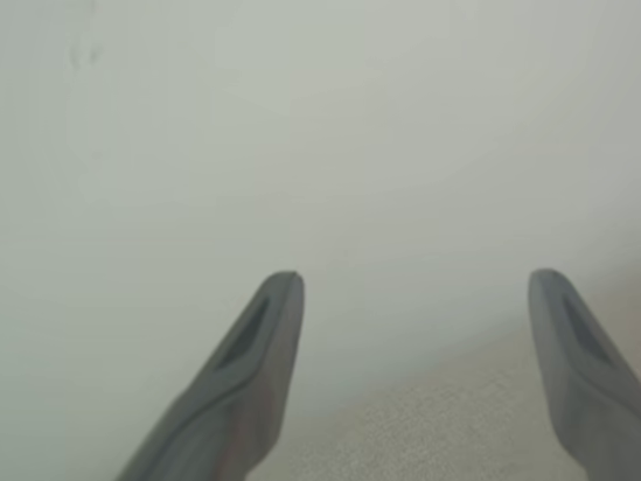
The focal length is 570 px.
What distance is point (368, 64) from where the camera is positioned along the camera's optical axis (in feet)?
1.492

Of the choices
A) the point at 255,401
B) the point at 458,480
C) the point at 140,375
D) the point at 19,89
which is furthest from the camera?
the point at 140,375

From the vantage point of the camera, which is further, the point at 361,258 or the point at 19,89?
the point at 361,258

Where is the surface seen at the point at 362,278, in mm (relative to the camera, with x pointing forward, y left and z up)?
(518, -38, -34)

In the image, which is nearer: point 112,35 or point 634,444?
point 634,444

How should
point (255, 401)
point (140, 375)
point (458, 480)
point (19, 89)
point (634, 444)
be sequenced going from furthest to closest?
point (140, 375) > point (19, 89) > point (458, 480) > point (255, 401) > point (634, 444)

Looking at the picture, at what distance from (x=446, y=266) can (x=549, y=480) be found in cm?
26.8

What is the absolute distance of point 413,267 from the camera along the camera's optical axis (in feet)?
1.731

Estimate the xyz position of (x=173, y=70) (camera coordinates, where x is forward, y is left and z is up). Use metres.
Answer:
(0.428, 0.100, 0.119)

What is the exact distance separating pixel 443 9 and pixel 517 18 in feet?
0.234

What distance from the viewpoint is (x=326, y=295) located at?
51.4 centimetres

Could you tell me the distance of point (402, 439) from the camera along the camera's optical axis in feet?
1.168

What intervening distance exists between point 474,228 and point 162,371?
0.979 ft

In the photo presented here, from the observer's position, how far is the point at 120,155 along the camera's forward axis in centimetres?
43.9

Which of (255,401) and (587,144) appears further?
(587,144)

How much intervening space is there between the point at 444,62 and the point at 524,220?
0.176 m

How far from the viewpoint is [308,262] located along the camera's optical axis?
49.9 centimetres

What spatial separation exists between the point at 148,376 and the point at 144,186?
0.526ft

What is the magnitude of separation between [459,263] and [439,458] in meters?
0.243

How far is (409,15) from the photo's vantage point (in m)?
0.449

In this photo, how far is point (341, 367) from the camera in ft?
1.784

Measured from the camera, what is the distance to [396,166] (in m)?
0.489

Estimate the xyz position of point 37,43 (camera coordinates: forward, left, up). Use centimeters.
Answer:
(40.5, 17.8, 12.6)
